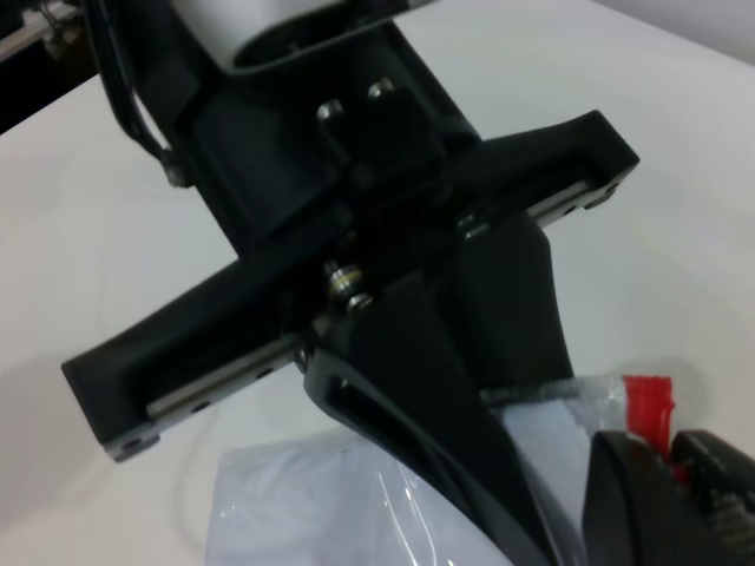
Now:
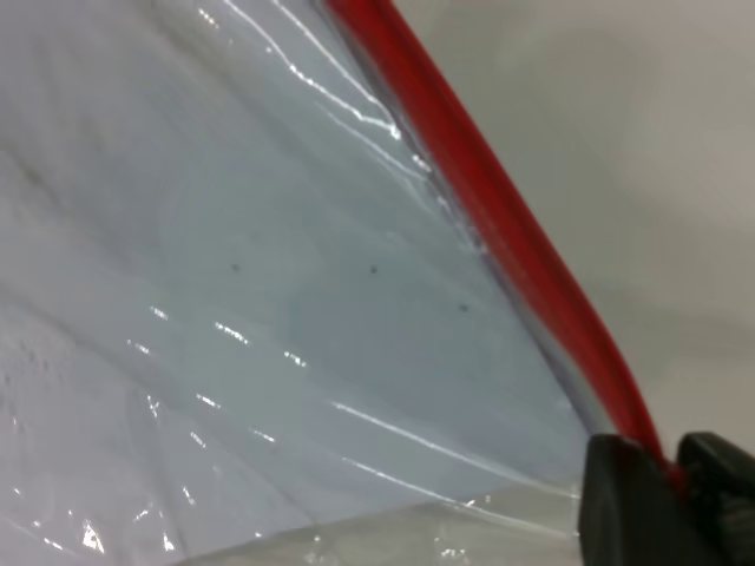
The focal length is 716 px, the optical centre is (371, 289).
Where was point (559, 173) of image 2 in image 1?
out of view
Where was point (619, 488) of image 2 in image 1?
on the gripper
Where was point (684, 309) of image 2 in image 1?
out of view
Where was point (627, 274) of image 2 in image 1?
out of view
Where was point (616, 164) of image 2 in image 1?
out of view
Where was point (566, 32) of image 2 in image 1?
out of view
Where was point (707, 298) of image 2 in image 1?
out of view
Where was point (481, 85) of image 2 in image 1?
out of view
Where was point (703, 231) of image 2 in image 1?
out of view
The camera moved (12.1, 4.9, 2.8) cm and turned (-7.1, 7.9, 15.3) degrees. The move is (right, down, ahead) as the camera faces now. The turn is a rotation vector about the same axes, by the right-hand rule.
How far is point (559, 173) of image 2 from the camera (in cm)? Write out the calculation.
Same point in image 1: out of view, so can't triangulate
Depth ~ 20.4 cm
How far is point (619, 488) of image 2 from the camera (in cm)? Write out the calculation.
Same point in image 1: it moves with the camera, so can't triangulate
Depth ~ 10.4 cm
